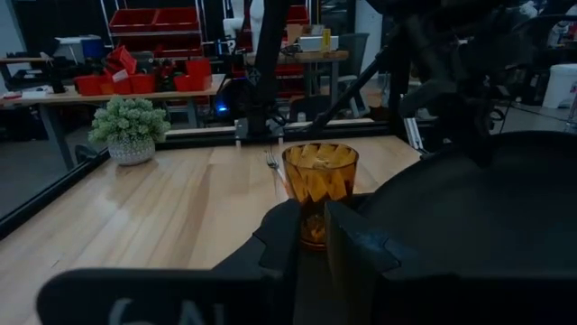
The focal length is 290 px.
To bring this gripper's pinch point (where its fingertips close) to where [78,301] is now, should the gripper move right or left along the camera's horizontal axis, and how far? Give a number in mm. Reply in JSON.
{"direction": "left", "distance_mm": 35}

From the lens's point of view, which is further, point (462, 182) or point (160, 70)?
point (160, 70)

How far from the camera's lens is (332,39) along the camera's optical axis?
238.3cm

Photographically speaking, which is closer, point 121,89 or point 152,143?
point 152,143

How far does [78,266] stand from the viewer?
0.359 m

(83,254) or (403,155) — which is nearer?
(83,254)

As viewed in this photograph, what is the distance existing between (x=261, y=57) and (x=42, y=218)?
494 mm

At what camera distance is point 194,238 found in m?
0.407

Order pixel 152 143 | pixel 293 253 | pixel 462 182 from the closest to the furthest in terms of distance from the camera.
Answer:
pixel 293 253 → pixel 462 182 → pixel 152 143

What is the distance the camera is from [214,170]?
628 mm

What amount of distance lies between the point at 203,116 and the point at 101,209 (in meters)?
2.490

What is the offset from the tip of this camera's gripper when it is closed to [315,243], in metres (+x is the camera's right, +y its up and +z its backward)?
(0.021, -0.079, -0.260)

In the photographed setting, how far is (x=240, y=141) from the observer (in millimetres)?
767

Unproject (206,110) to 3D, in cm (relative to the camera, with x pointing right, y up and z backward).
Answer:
(-84.4, 55.0, -290.7)

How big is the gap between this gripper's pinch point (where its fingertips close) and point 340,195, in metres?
0.235

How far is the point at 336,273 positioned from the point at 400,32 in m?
0.390

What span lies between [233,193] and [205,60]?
2.087 m

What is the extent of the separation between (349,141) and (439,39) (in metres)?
0.440

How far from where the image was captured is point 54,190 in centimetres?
53.7

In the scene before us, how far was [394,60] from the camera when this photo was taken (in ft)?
2.391

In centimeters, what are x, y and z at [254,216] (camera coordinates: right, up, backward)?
(-5.6, -7.9, -45.6)

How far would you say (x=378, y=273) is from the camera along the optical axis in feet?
0.203

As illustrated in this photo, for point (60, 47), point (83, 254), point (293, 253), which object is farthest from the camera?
point (60, 47)

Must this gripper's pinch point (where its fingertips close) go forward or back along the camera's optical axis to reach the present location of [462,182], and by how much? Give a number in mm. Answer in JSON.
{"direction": "forward", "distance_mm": 211}

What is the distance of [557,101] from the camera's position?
4312 millimetres

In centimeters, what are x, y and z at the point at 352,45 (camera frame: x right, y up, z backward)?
(54.9, 107.5, -260.4)

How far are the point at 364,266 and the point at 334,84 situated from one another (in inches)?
103.47
